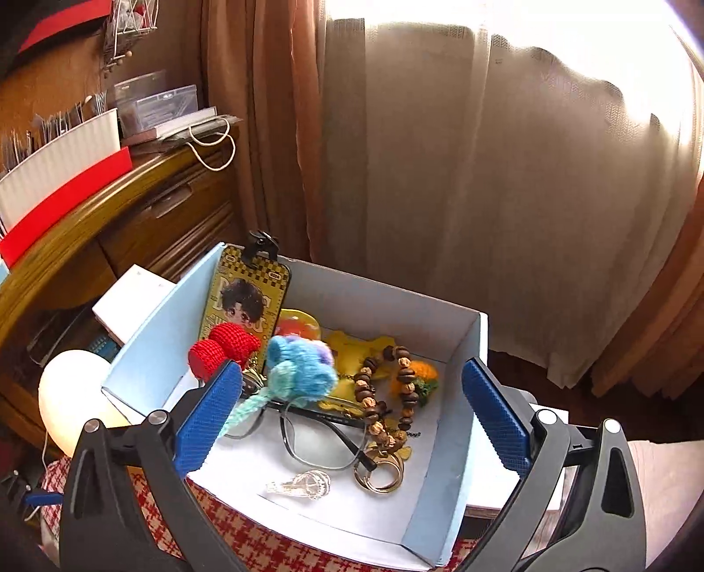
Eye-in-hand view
<question>Does the point at (212,415) lie farther from the camera than the point at (453,83)? Return JSON.</question>
<answer>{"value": false}</answer>
<question>How far back from the lens is the point at (413,357) in cm? Return JSON.</question>
<answer>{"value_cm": 21.1}</answer>
<question>Which lies at a shorter distance from the camera: the point at (381,370) or the point at (197,369)? Return JSON.</question>
<answer>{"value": "point at (197,369)"}</answer>
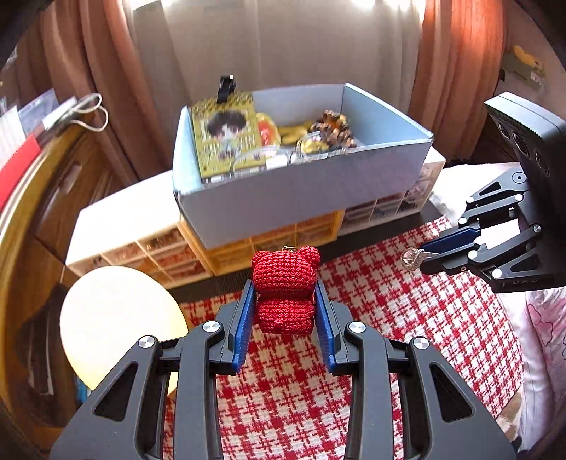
<question>Does the point at (416,75) lie farther from the camera than the point at (288,276)? Return JSON.</question>
<answer>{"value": true}</answer>
<question>How far back from the lens is the point at (268,177) in cm? Return JSON.</question>
<answer>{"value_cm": 12.4}</answer>
<question>Which lies at a shorter distance from the camera: the point at (221,214) or the point at (194,128)? Return JSON.</question>
<answer>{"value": "point at (221,214)"}</answer>
